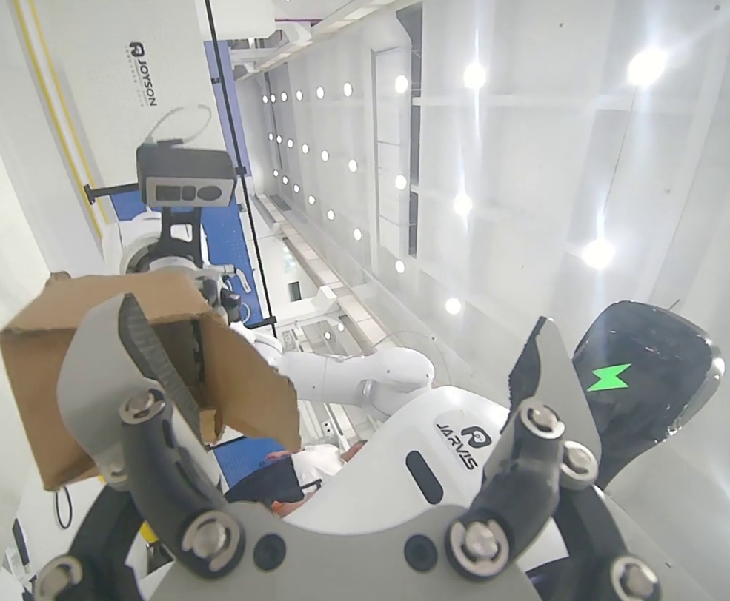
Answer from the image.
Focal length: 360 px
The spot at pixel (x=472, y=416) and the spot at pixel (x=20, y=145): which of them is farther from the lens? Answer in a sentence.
Measured from the camera, the farther of the spot at pixel (x=472, y=416) and the spot at pixel (x=20, y=145) is the spot at pixel (x=20, y=145).
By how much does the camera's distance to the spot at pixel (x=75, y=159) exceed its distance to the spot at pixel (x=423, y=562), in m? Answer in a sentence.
The distance from the camera to the spot at pixel (x=75, y=159) exceeds that to the spot at pixel (x=423, y=562) by 2.30 m.
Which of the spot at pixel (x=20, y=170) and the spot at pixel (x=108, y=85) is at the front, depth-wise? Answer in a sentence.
The nearer to the camera, of the spot at pixel (x=20, y=170) and the spot at pixel (x=108, y=85), is the spot at pixel (x=20, y=170).
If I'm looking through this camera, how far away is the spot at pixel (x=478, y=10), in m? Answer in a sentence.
The estimated depth of the spot at pixel (x=478, y=10) from the camera is 4.26 m.
